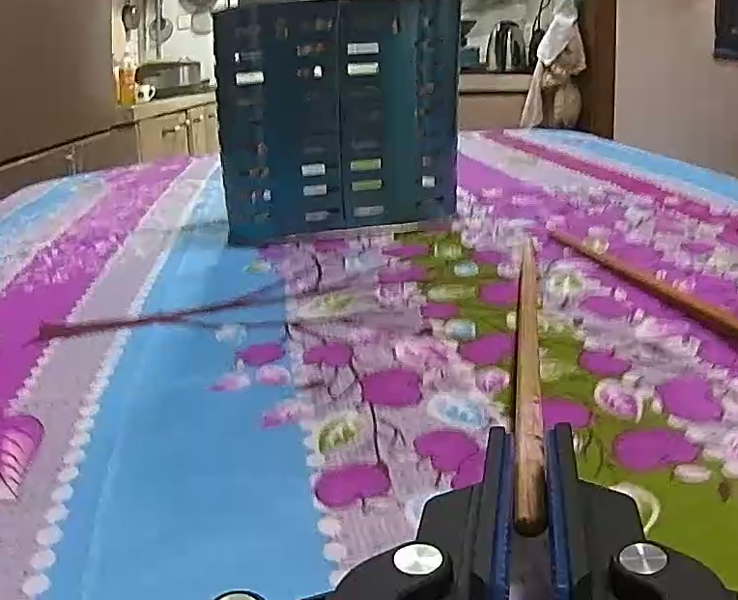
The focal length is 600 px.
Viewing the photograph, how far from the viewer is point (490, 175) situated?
19.75 inches

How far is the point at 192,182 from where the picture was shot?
0.57 metres

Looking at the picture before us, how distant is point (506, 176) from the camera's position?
0.49m

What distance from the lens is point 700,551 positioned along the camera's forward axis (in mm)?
107

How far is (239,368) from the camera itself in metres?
0.21

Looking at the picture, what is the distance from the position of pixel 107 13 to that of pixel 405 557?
1.43 meters

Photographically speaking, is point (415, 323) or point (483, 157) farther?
point (483, 157)

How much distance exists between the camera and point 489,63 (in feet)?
6.67

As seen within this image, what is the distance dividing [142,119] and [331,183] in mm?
1644

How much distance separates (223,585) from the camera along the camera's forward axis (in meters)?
0.12

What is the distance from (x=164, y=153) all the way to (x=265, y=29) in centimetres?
184.3

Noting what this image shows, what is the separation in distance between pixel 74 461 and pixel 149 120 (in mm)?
1858

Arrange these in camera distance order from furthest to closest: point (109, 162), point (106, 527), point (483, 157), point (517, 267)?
point (109, 162), point (483, 157), point (517, 267), point (106, 527)

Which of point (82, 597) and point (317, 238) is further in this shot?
point (317, 238)

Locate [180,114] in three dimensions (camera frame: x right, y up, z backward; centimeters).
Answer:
(-78.6, 71.3, -222.5)

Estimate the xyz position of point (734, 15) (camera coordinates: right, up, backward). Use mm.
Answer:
(1107, 923, -1470)

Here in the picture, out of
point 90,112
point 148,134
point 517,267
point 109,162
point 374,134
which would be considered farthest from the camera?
point 148,134

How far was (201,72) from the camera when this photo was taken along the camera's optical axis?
9.909 feet

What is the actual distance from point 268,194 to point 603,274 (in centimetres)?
19.1

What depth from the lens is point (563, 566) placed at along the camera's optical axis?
0.08 m

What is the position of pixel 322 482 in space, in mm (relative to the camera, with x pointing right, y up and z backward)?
(-14, -47, -150)

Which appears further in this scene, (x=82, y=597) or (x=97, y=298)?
(x=97, y=298)

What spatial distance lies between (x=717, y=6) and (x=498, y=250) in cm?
174.7
